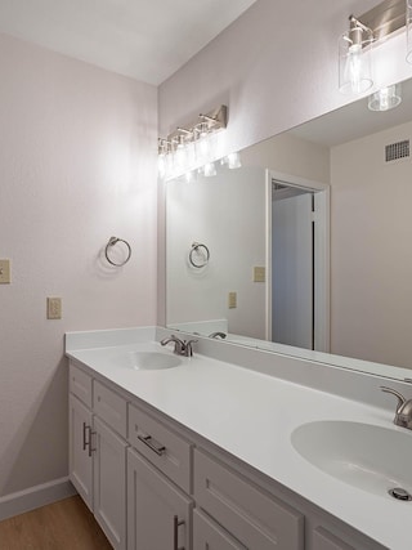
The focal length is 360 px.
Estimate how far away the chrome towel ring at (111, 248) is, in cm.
209.4
